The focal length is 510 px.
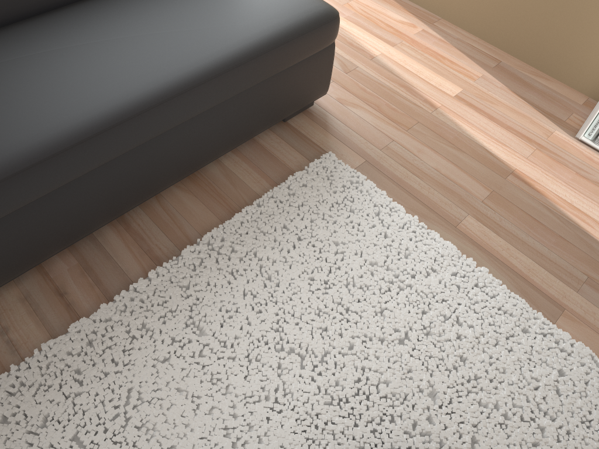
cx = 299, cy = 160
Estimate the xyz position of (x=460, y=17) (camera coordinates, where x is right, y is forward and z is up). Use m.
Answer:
(0.83, 2.66, 0.74)

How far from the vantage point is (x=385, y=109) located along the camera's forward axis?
220 cm

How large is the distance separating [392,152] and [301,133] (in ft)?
1.21

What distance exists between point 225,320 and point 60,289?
1.66 feet

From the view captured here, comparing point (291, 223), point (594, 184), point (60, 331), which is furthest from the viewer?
point (594, 184)

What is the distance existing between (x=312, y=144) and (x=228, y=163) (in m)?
0.34

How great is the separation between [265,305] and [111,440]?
1.68ft

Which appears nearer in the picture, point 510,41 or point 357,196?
point 357,196

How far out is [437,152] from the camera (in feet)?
6.73

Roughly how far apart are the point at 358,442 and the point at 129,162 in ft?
3.24

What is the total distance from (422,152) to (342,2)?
1125mm

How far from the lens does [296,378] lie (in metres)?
1.37

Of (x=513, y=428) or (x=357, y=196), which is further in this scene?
(x=357, y=196)

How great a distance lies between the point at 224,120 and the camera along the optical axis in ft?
5.71

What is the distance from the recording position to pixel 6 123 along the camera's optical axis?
1314mm

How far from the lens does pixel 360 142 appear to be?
2.05 meters

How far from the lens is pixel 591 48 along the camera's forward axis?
2.27 metres

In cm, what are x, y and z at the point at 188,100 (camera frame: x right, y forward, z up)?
(-33, 152, 18)

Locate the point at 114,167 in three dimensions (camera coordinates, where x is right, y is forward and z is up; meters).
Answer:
(-0.54, 1.50, -0.02)

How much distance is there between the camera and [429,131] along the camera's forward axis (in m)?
2.13

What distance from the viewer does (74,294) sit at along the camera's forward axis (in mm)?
1521

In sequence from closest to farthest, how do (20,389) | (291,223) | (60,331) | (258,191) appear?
(20,389)
(60,331)
(291,223)
(258,191)
